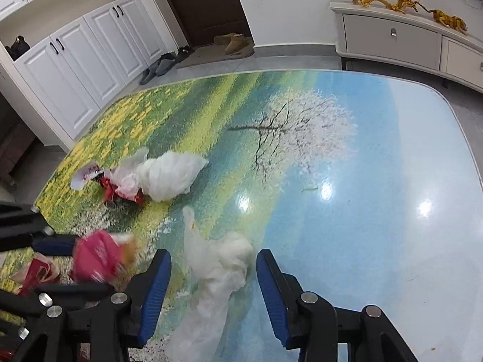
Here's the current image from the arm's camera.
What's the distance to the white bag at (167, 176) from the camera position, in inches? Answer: That's 6.9 inches.
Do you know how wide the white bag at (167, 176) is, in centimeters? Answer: About 3.8 centimeters.
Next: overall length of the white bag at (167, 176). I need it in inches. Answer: Somewhere around 2.5 inches.
